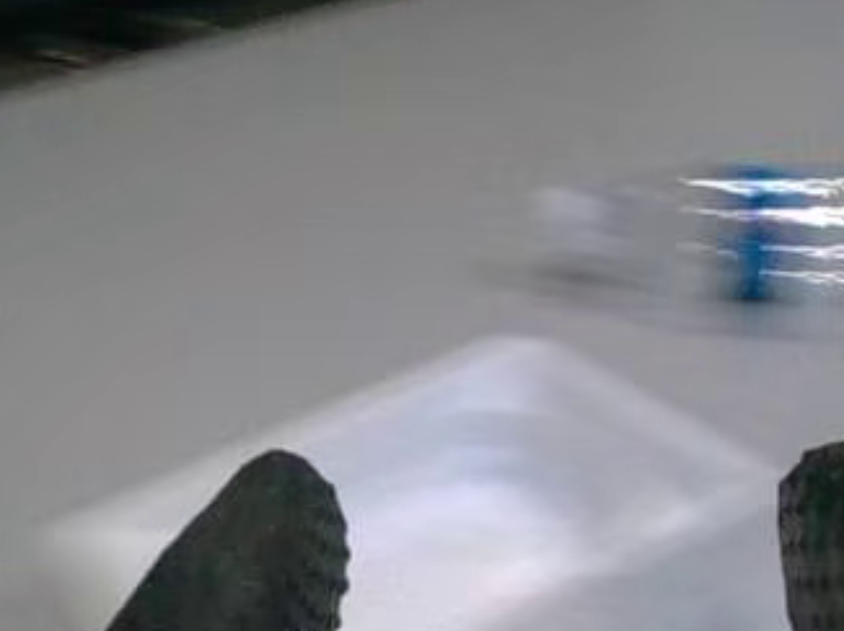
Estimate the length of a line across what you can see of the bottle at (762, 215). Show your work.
Actual span: about 5.2 cm
Edge pixels: (762, 166), (762, 301)
Span in the image = 301 - 166 = 135 px
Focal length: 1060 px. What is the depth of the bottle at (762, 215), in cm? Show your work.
Depth = focal length * actual span / span in the image = 1060 * 5.2 / 135 = 40.8 cm
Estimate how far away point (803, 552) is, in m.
0.10
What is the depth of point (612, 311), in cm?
41.9
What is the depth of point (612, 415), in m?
0.35
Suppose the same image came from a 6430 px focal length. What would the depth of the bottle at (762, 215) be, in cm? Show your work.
Depth = focal length * actual span / span in the image = 6430 * 5.2 / 135 = 247.7 cm
